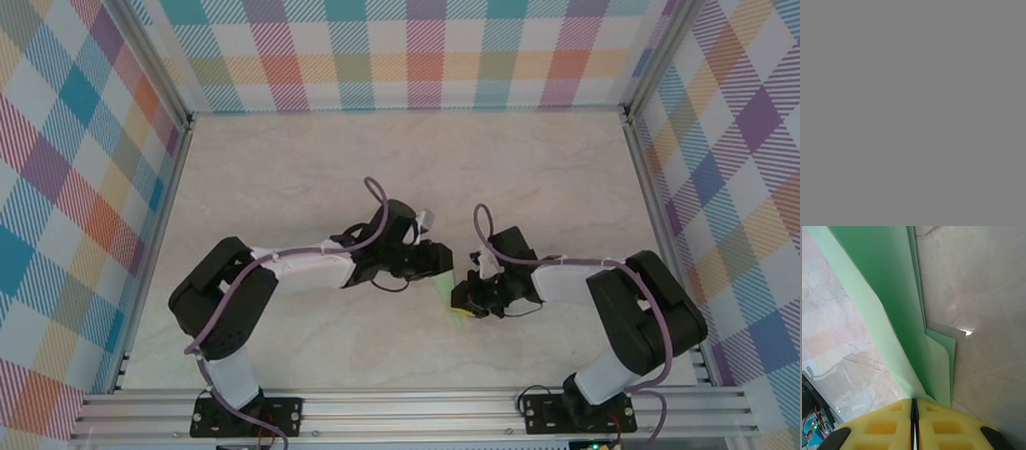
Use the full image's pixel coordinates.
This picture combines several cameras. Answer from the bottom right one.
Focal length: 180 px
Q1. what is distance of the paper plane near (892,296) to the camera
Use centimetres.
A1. Approximately 7.3 centimetres.

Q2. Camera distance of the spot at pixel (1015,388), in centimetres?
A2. Approximately 5.2 centimetres.

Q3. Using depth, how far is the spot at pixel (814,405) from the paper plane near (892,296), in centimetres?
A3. Approximately 43.5 centimetres.

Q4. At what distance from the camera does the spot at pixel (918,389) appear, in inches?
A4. Approximately 3.3 inches.

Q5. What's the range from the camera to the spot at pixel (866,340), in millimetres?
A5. Approximately 109 millimetres.

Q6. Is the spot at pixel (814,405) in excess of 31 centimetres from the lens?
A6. Yes.

